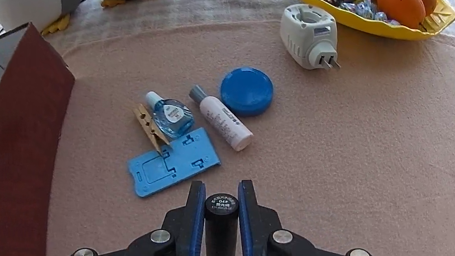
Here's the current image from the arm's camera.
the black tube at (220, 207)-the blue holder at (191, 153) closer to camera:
The black tube
